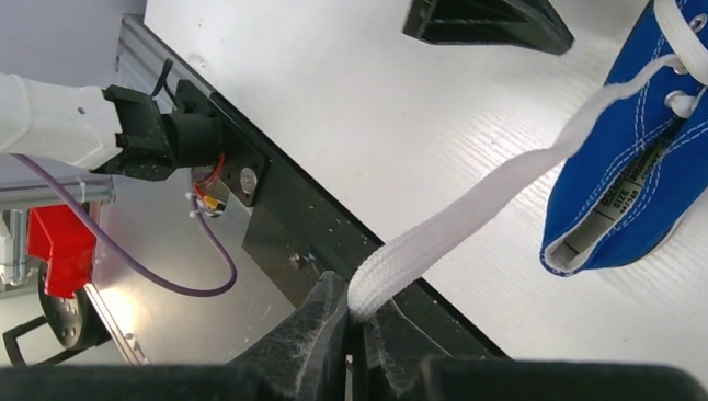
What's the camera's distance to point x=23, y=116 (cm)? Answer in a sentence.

It's 37.5 centimeters away.

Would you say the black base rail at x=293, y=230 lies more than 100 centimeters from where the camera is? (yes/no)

No.

